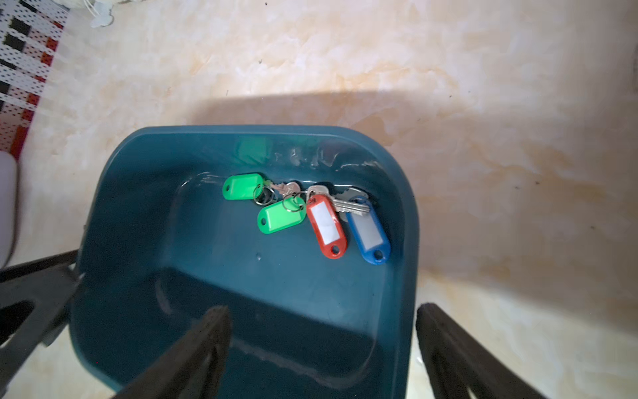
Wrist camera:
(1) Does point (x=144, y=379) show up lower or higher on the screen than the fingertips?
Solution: In the photo, point (x=144, y=379) appears lower than the fingertips.
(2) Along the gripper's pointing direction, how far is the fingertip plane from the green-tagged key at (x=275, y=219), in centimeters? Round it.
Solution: About 9 centimeters along the axis.
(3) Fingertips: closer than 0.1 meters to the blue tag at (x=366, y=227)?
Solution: Yes.
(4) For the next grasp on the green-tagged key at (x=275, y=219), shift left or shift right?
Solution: Hmm, left.
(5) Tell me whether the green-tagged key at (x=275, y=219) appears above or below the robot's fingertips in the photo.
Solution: In the photo, the green-tagged key at (x=275, y=219) is above the robot's fingertips.
